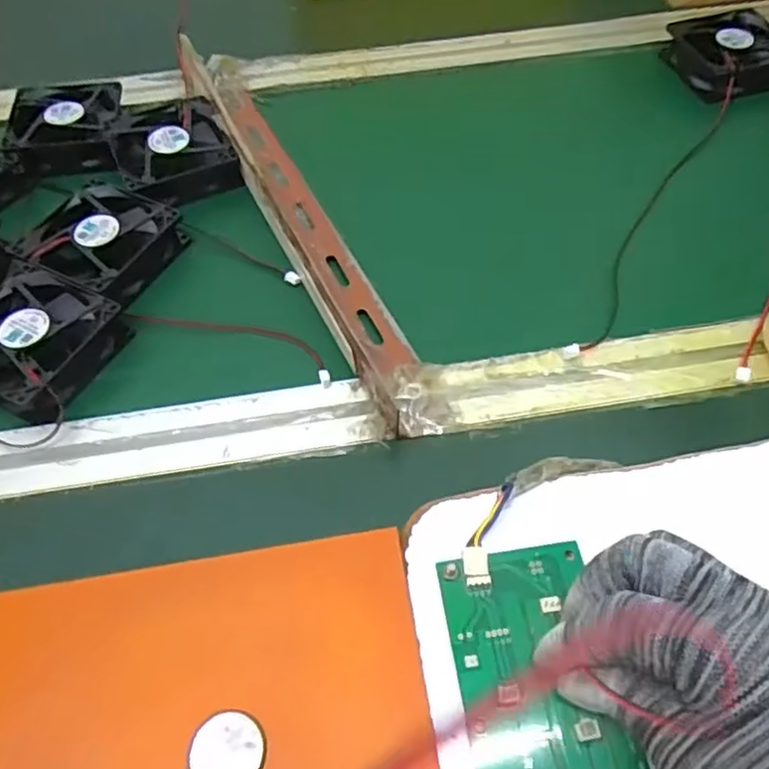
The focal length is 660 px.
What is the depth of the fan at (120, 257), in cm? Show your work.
Opposite edges: (12, 248), (190, 238)
True size ~ 11.7 cm
Size in pixels = sqrt((190 - 12)**2 + (248 - 238)**2) = 178 px
Depth = focal length * true size / size in pixels = 660 * 11.7 / 178 = 43.4 cm
